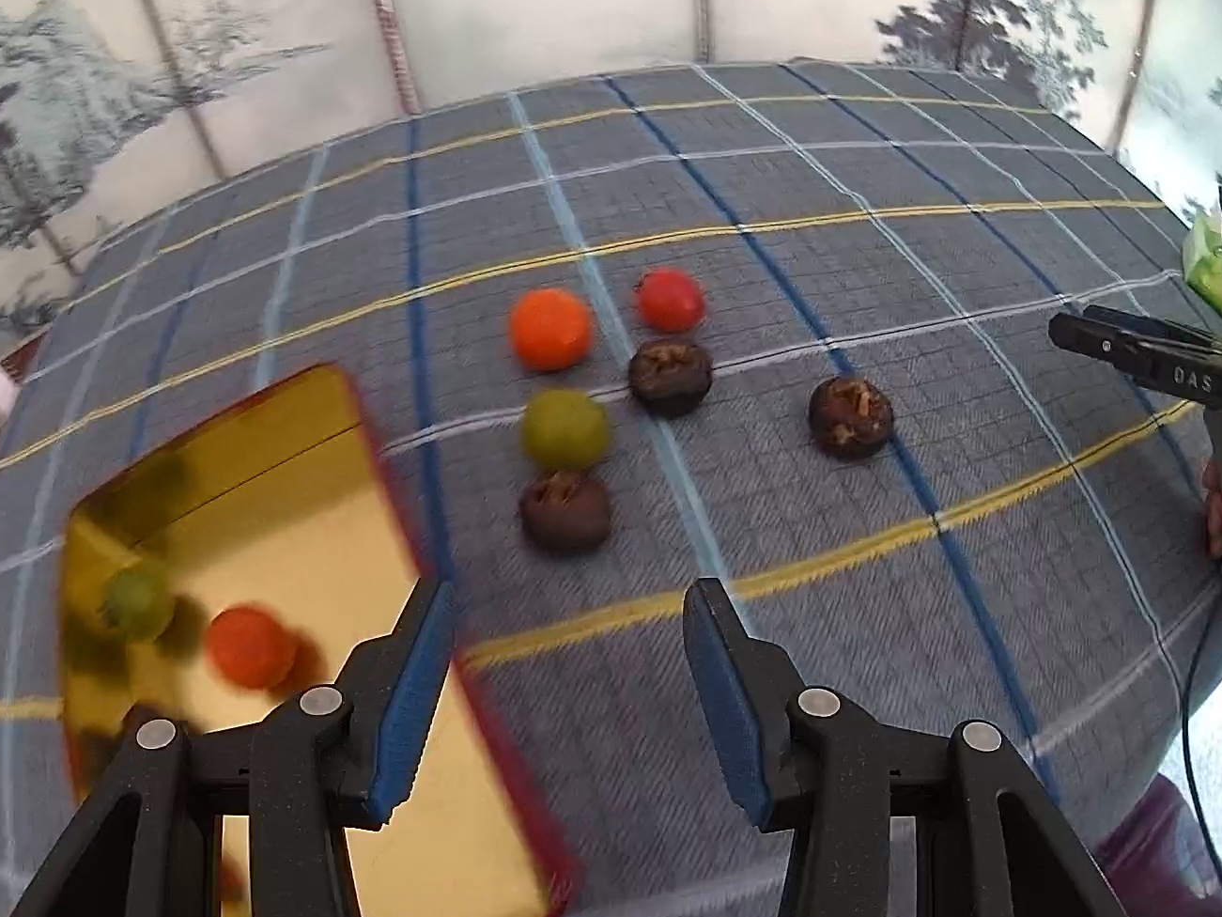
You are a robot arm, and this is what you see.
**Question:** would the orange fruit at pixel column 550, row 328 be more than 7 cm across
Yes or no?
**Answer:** No

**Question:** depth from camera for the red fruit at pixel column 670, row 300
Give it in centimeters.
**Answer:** 27.5 cm

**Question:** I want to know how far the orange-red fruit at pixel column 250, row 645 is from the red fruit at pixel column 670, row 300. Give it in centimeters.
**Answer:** 24.4 cm

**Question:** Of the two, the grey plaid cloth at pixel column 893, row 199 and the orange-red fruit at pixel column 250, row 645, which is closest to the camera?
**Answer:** The orange-red fruit

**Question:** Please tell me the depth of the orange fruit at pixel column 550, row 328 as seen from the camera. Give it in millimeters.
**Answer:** 266 mm

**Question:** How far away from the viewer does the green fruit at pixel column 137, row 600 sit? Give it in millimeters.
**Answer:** 202 mm

